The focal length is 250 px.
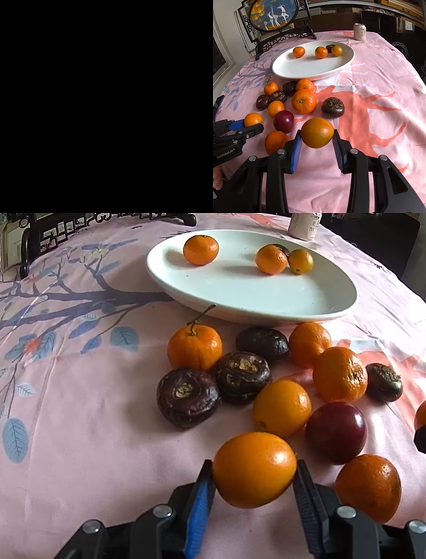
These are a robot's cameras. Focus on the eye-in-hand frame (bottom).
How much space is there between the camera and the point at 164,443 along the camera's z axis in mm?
151

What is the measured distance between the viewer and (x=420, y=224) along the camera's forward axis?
87.9 centimetres

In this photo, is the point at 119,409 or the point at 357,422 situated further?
the point at 119,409

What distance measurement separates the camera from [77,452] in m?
0.142

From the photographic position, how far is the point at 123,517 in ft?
0.390

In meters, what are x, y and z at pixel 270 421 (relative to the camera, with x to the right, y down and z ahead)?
(0.034, 0.021, 0.141)

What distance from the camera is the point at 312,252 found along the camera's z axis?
1.041 ft

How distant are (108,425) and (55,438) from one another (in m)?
0.044

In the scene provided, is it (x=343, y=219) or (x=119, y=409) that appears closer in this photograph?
(x=119, y=409)

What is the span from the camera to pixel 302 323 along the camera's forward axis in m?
0.189

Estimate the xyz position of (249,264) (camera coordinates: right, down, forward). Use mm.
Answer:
(45, -171, 311)

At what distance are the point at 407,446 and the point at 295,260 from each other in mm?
269

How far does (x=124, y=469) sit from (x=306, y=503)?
0.353ft

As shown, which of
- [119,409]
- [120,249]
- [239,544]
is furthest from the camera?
[120,249]

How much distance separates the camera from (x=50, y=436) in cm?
14.7

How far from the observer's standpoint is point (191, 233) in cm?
31.6

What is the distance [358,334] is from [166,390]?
218 millimetres

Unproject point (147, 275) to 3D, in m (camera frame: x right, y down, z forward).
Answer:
(-0.088, -0.141, 0.286)

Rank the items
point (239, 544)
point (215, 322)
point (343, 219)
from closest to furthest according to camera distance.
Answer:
point (239, 544) → point (215, 322) → point (343, 219)

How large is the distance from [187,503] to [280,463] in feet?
0.142

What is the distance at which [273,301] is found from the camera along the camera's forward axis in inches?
9.94

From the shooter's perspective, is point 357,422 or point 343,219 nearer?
point 357,422

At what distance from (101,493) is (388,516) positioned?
0.549ft
